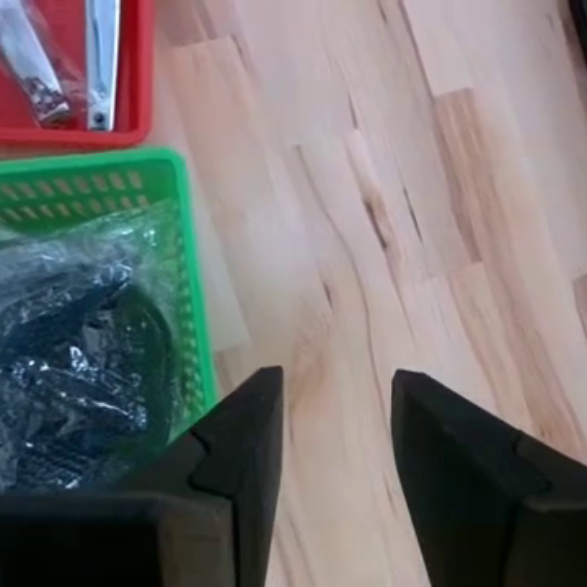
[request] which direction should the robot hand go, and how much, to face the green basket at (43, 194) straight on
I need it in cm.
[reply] 11 centimetres left / 2 centimetres up
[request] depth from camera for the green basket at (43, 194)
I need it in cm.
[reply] 21 centimetres
